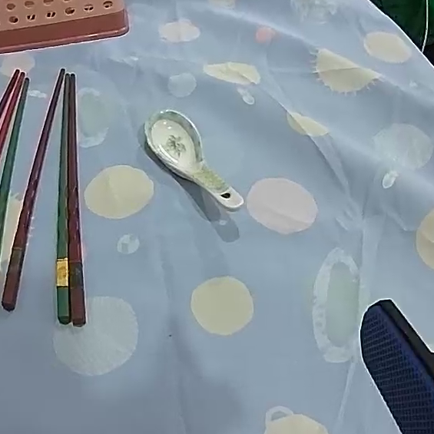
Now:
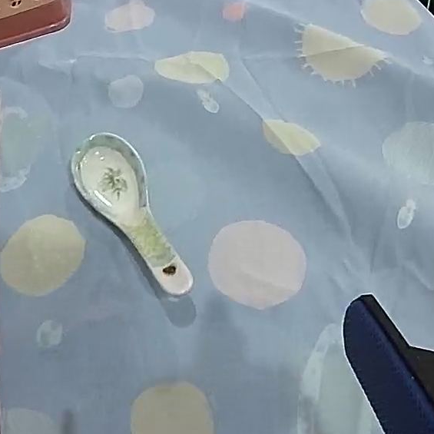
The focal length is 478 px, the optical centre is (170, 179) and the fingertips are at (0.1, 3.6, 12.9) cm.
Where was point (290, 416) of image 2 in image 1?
[308, 305]
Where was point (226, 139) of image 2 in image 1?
[259, 122]
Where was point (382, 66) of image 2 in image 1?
[377, 83]
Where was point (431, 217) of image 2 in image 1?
[409, 185]
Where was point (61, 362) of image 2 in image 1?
[137, 263]
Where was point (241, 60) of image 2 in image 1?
[269, 71]
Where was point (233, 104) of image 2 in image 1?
[265, 99]
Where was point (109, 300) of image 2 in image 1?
[174, 222]
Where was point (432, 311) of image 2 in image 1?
[407, 246]
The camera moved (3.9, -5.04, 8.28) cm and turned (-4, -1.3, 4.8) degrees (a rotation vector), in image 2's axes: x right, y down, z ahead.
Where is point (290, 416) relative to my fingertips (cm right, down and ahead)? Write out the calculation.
In image 1: (308, 305)
Lens distortion: too large to triangulate
Estimated depth ~ 17.3 cm
Right of the camera ~ 4.9 cm
Down from the camera ~ 9.7 cm
From the fingertips = (right, down, depth) - fingertips = (4.9, 9.7, 17.3) - (0.1, 3.6, 12.9) = (4.8, 6.1, 4.4) cm
If I closed now, would that point be between the fingertips? no
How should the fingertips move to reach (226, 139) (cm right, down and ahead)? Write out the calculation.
In image 1: (259, 122)
Lens distortion: small
With the camera's turn undone = (259, 122) rotated by (4, 1.3, -4.8) degrees = (265, 80)
Disparity in y = 80 - 139 = -59 px
Pixels from centre = 80 - 179 = -99 px
Depth = (focal length * move down - pixels from centre * move ahead) / disparity = (478 * (-5.04) - (-99) * 8.28) / (-59) = (-2409.12 - (-819.72)) / (-59) = -1589.4 / (-59) = 26.9 cm
Right of the camera = (x - centre x) * depth / focal length = (226 - 170) * 26.9 / 478 = 3.2 cm
Down from the camera = (y - centre y) * depth / focal length = (139 - 179) * 26.9 / 478 = -2.3 cm
From the fingertips = (right, down, depth) - fingertips = (3.2, -2.3, 26.9) - (0.1, 3.6, 12.9) = (3.1, -5.9, 14.0) cm
If I closed now, would that point be between the fingertips? no
